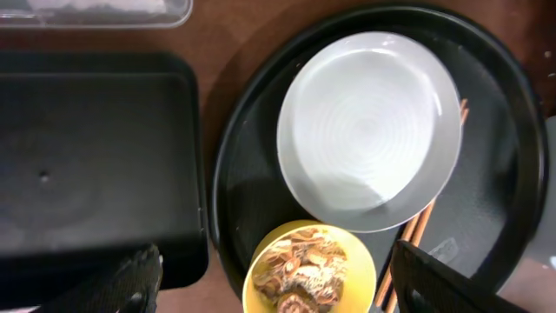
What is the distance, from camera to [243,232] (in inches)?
10.69

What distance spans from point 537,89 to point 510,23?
8.2 centimetres

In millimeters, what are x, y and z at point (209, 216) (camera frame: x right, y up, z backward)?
(-62, -53, -251)

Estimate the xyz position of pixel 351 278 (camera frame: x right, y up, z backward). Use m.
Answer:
(0.071, -0.119, -0.276)

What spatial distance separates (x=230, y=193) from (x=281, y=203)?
0.05 m

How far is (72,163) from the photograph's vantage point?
23.3 centimetres

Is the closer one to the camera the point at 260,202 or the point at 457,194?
the point at 260,202

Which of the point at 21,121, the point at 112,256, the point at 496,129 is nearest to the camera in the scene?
the point at 21,121

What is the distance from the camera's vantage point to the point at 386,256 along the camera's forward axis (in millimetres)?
308

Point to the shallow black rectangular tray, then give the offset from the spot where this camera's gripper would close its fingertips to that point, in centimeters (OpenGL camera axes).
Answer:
(95, 165), offset (-15.5, 2.7, -14.2)

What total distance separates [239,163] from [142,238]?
0.360ft

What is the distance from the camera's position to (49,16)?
0.21m

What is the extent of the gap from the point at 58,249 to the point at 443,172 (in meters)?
0.37

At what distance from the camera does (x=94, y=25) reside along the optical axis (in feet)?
0.74

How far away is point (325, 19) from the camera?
24.8 cm

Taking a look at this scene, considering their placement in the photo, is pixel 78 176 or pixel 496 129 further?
pixel 496 129

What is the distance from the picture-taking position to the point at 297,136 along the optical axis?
0.27m

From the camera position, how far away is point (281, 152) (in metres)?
0.25
